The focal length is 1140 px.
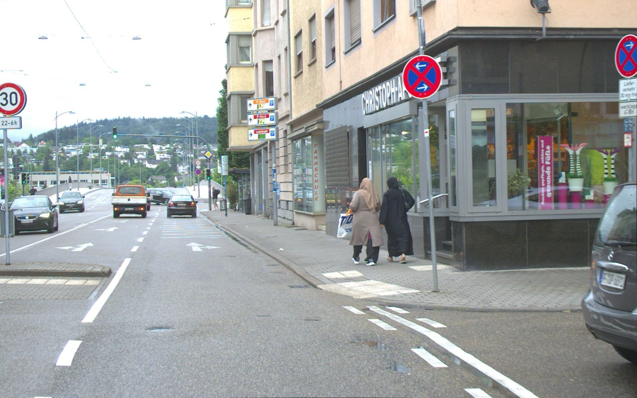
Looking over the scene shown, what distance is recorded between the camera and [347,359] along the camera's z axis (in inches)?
384

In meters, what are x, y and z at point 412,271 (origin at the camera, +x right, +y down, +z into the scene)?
(1.56, 1.22, 18.33)

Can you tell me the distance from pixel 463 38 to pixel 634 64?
2999 millimetres

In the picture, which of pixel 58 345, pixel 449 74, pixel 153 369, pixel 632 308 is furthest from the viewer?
pixel 449 74

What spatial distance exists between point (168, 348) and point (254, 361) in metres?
1.16

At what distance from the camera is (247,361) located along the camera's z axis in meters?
9.76

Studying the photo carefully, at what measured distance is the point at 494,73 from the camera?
18.0 metres

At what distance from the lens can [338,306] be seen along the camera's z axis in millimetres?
14467

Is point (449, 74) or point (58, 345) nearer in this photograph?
point (58, 345)

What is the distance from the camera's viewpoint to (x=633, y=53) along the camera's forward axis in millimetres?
15898

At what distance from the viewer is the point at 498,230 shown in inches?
709

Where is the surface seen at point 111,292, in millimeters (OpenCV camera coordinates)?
(-2965, 1400, 16468)

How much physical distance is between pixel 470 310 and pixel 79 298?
5.34 meters

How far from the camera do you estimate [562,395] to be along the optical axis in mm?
8085

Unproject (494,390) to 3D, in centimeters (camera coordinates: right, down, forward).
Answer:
(130, 142, 833)

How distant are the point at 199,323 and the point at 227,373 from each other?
10.9 ft

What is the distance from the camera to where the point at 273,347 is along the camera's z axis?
10490 millimetres

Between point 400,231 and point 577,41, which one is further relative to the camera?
point 400,231

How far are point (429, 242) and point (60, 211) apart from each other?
23.9 meters

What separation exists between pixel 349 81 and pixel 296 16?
1418 centimetres

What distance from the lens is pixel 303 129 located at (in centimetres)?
4003

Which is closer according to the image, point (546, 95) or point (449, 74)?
point (449, 74)

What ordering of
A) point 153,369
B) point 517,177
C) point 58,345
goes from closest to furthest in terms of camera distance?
point 153,369 < point 58,345 < point 517,177
